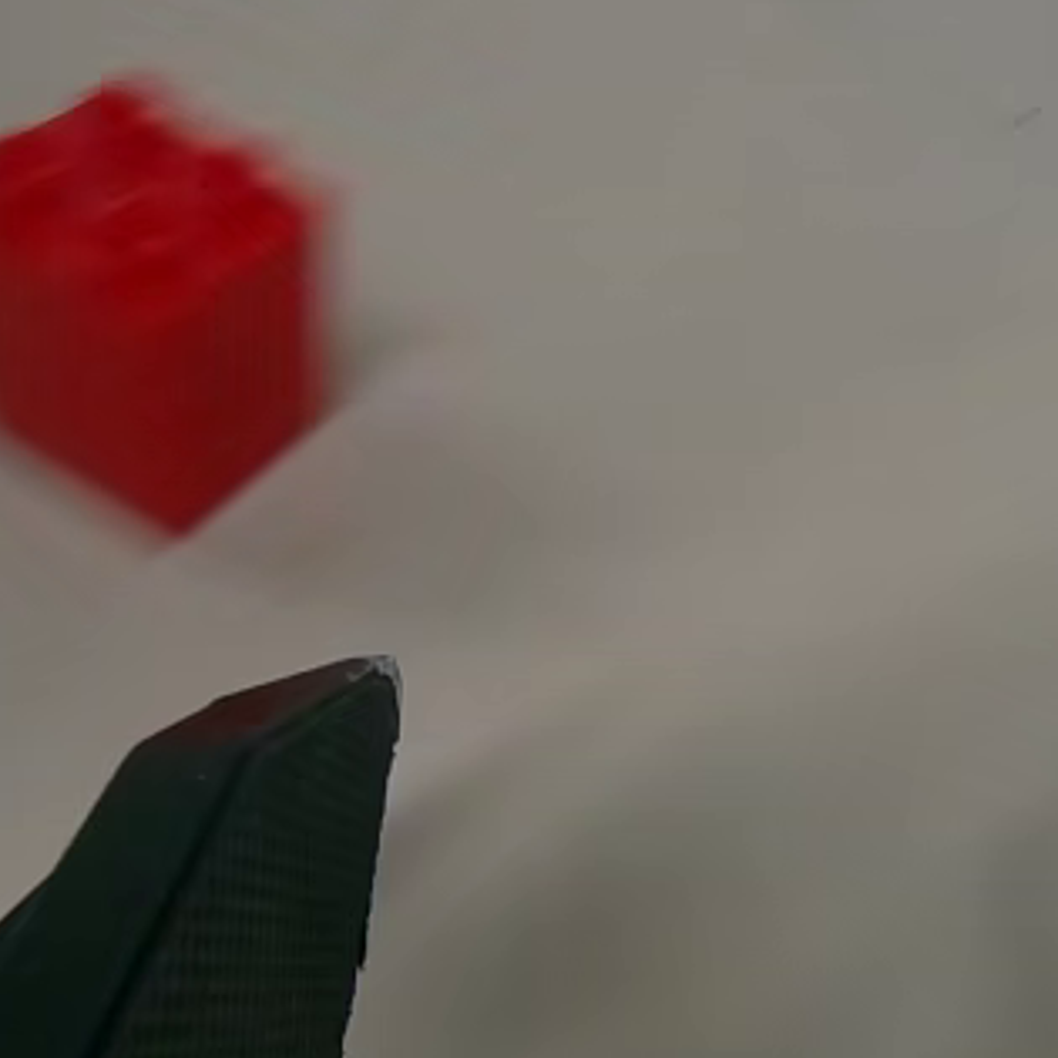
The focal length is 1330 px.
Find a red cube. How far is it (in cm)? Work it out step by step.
Pixel: (129, 300)
Edge pixels: (1, 138), (277, 454)
Apparent size = √((277 - 1)² + (454 - 138)²) = 420 px
True size ≈ 4.6 cm
Distance = focal length × true size / apparent size = 1330 × 4.6 / 420 = 14.6 cm
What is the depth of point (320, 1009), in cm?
8.3
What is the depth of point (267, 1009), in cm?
7.4
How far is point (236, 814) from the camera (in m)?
0.071
